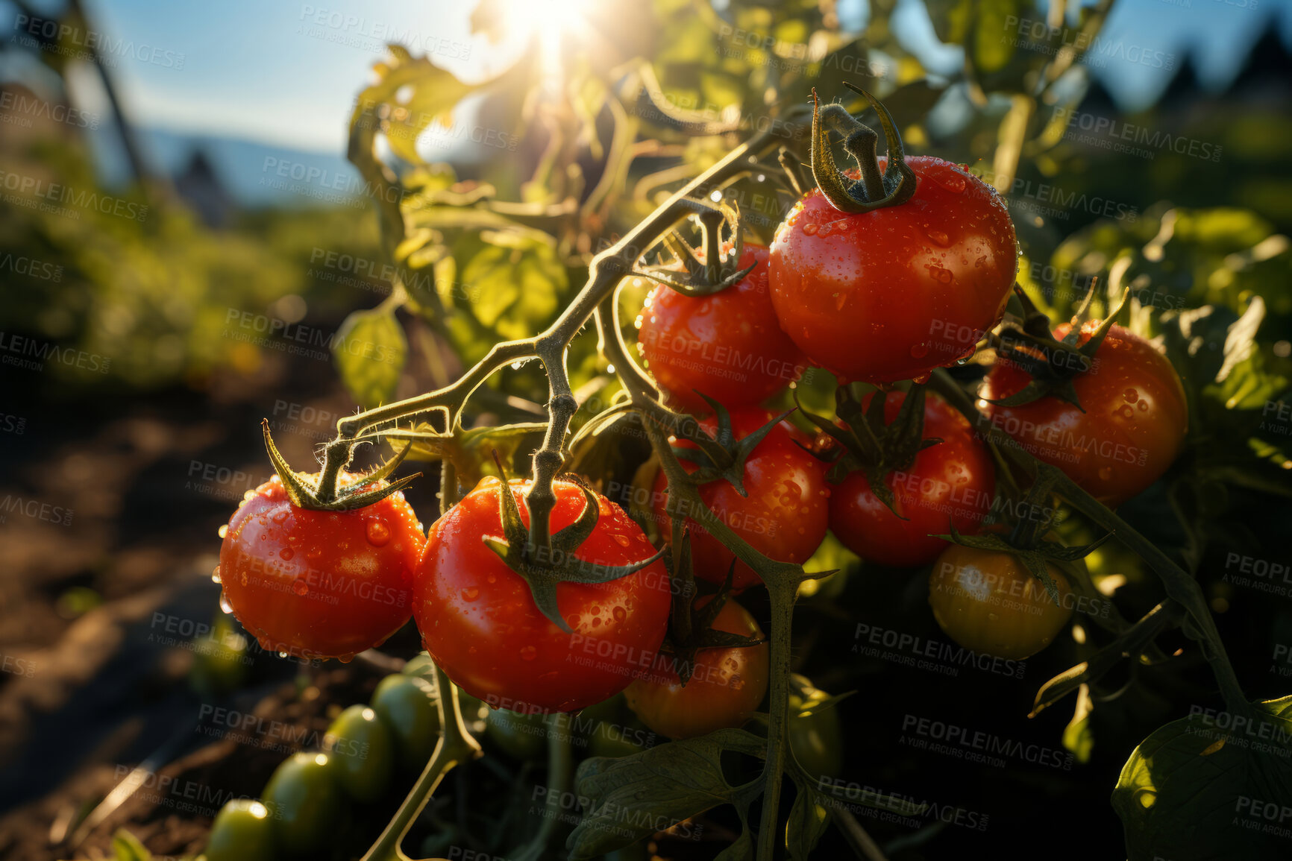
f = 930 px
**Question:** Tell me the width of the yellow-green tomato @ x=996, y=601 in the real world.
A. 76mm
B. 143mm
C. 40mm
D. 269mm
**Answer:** C

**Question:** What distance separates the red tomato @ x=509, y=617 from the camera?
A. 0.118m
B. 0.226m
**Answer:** B

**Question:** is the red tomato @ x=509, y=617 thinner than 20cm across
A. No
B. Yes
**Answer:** B

